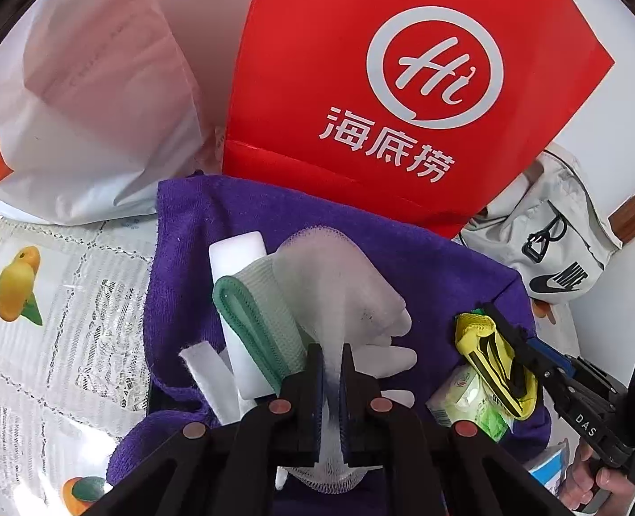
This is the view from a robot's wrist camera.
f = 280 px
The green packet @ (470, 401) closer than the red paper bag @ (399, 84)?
No.
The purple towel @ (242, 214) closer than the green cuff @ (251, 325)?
No.
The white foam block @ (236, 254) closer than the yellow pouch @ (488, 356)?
Yes.
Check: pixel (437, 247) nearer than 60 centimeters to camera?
Yes.
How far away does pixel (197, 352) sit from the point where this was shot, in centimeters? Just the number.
11.3
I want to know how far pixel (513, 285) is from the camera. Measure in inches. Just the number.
9.8
